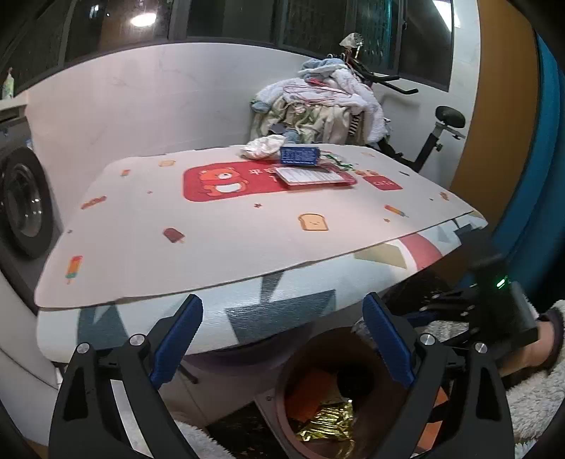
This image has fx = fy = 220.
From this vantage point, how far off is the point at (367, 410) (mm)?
Maybe 350 mm.
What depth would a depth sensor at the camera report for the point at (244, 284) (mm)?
223 mm from the camera.
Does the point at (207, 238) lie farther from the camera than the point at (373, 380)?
no
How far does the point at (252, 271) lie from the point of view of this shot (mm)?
239 mm, roughly.
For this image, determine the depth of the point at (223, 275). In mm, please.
That's 229 mm.
